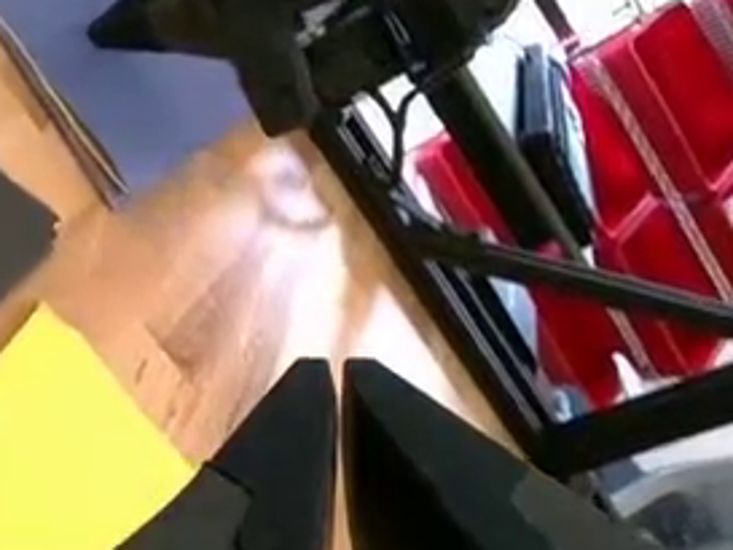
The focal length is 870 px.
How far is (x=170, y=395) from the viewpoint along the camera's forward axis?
14.74 inches

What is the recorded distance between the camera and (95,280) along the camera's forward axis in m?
0.360

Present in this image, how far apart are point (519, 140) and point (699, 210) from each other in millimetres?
1893

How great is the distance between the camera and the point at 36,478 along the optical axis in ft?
0.944

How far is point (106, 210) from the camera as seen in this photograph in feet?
1.266

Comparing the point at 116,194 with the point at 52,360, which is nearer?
the point at 52,360

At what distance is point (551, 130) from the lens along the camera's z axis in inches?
39.75

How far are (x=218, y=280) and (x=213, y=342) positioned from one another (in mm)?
40

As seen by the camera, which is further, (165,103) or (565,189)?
(565,189)

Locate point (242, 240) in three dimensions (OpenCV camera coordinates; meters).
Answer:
(-0.071, -0.020, 0.490)

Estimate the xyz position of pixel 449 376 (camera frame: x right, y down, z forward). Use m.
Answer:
(0.060, 0.077, 0.683)

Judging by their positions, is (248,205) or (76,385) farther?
(248,205)

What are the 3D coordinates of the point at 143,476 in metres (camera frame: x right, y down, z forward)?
(-0.089, 0.080, 0.337)

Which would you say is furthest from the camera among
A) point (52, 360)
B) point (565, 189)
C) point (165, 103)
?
point (565, 189)

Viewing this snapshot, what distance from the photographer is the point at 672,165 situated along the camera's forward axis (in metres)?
2.703

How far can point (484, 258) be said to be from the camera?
67.3 cm

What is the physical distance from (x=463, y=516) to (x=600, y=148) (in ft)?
9.095

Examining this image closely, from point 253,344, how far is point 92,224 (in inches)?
4.62

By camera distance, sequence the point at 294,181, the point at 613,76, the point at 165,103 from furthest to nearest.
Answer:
the point at 613,76
the point at 294,181
the point at 165,103

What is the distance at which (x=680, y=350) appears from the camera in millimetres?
2681

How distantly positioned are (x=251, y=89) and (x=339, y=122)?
26.2 cm

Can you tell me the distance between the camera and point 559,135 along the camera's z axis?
104.3cm

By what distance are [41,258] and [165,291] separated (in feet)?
0.258
